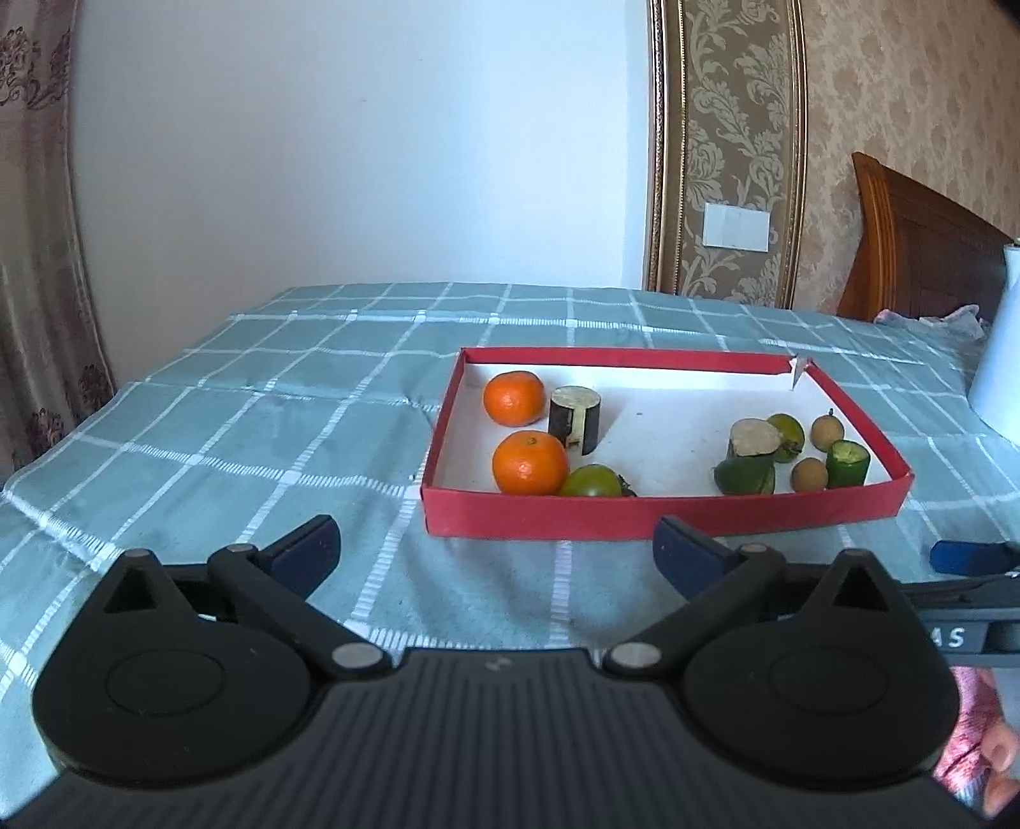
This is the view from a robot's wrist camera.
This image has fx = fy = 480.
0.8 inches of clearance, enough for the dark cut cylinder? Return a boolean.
false

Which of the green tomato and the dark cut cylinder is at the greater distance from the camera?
dark cut cylinder

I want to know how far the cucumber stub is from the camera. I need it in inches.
9.6

